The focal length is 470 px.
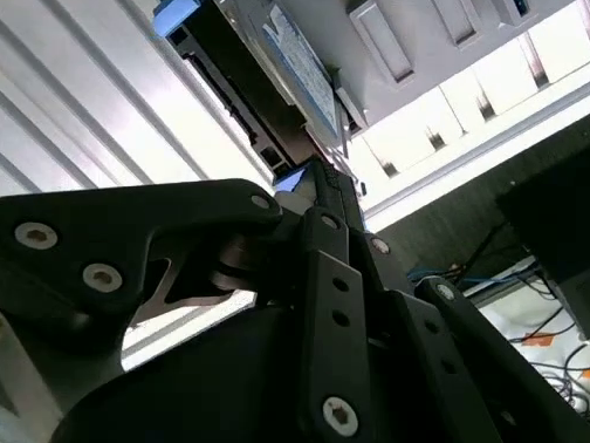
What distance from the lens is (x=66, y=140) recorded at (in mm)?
343

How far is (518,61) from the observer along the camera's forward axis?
30.9 cm

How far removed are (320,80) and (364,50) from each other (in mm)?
62

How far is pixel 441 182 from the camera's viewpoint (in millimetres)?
357

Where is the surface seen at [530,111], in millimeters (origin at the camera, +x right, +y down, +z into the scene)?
(167, -78, 327)

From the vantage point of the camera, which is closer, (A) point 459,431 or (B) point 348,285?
(A) point 459,431

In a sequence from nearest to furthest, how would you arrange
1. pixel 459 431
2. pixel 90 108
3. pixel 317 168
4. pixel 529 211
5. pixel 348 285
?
pixel 459 431 → pixel 348 285 → pixel 317 168 → pixel 90 108 → pixel 529 211

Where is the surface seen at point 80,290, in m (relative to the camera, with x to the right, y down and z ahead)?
(-0.033, 0.011, 0.072)

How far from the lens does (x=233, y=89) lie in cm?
16.9

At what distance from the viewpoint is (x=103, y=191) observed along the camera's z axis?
9.1cm

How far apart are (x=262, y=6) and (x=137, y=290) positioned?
0.595 feet

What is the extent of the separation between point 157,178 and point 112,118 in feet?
0.178

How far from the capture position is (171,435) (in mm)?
61

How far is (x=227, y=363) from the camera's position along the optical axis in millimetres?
75

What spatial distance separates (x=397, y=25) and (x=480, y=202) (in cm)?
110.5

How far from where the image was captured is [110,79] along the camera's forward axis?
0.319m

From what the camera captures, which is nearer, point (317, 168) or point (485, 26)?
point (317, 168)

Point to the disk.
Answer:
(285, 60)
